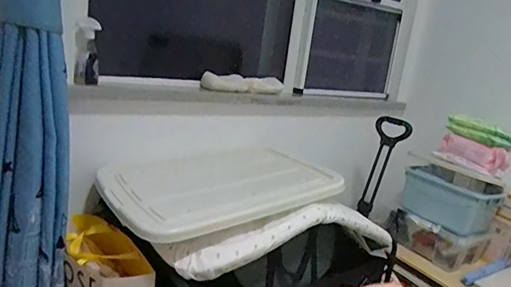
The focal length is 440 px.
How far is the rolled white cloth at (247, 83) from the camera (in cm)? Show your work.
Edge pixels: (201, 79), (284, 87)
Physical size ≈ 30.8 cm
Size in pixels = √((284 - 201)² + (87 - 79)²) = 83 px
Distance from the camera = focal length · physical size / size in pixels = 440 · 30.8 / 83 = 163.3 cm
